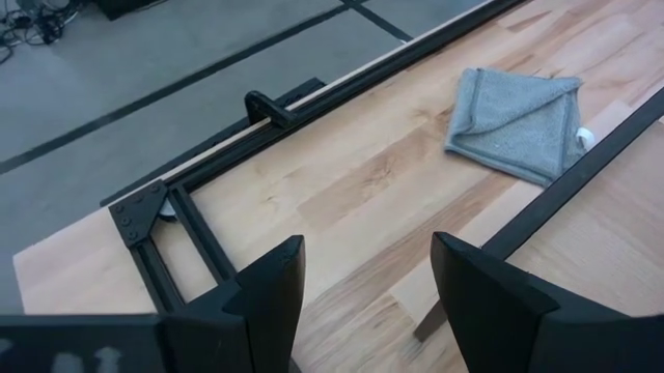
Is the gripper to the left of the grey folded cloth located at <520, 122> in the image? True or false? true
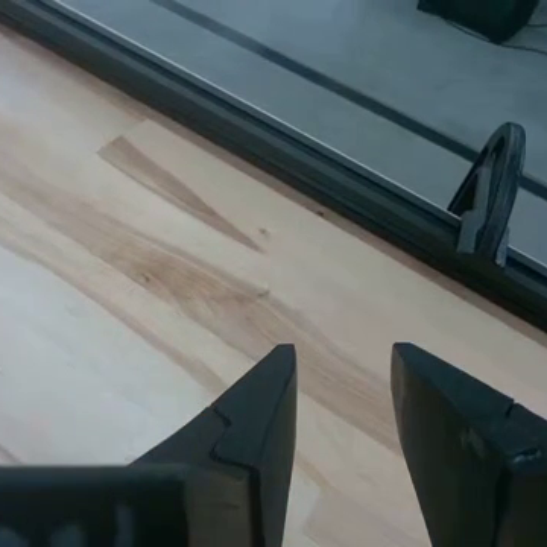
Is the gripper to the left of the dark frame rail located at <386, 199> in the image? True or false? true
